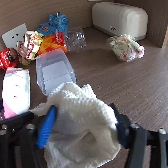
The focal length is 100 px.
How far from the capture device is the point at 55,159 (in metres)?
0.08

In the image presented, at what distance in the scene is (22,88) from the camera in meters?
0.14

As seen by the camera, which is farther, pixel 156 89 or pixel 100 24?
pixel 100 24

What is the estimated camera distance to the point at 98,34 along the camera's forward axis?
10.87 inches

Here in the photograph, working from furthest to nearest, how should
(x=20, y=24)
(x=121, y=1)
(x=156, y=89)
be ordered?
(x=121, y=1) > (x=20, y=24) > (x=156, y=89)

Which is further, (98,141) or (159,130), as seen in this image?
(98,141)

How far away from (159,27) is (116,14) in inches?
5.05

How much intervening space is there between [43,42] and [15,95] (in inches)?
4.85

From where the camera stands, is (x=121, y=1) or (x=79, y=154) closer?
(x=79, y=154)

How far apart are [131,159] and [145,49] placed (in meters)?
0.25

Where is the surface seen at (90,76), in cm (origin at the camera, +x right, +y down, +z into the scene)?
(1.0, -1.3, 16.7)

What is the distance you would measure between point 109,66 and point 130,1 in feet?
0.84

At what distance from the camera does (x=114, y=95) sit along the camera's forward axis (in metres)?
0.14

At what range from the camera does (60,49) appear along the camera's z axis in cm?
18.3

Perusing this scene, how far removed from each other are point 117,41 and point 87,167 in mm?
192

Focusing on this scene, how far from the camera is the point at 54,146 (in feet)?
0.30

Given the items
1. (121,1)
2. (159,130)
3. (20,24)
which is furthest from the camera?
(121,1)

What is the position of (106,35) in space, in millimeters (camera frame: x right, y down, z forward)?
(65, -140, 265)

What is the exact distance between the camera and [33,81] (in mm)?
175

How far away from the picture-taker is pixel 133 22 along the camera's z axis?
18.5cm

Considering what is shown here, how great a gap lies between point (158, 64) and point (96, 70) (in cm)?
13.9

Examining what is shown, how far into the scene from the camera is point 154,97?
12.6 centimetres

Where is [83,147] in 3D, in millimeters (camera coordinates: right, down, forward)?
(0, 66, 91)
